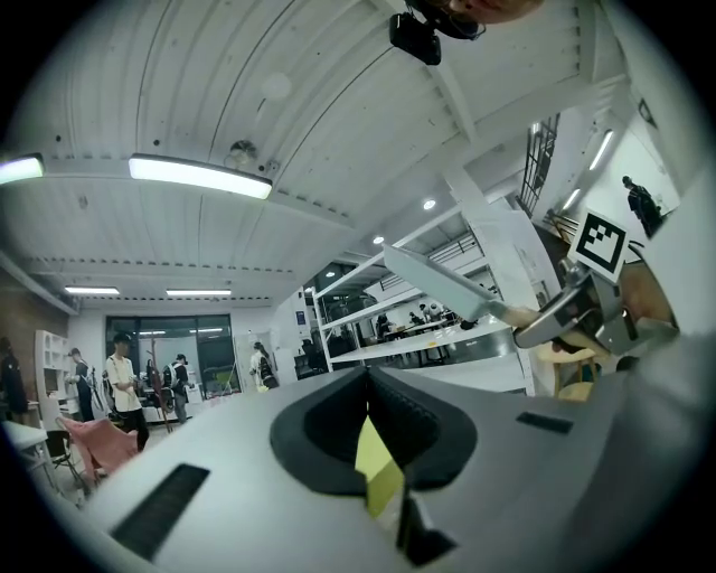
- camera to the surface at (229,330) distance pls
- 389 centimetres.
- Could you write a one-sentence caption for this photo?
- A fisheye view past a dark gripper shows a bright workshop-like room with white shelving and several people in the background.
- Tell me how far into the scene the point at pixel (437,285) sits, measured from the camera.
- 20 centimetres.
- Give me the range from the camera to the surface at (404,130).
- 132 centimetres.
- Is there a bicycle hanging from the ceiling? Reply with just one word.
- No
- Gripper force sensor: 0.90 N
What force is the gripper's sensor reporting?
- The gripper's force sensor reports 0.90 N.
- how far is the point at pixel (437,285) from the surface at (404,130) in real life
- 196 centimetres.
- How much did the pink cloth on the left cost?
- Can't tell from the photo.
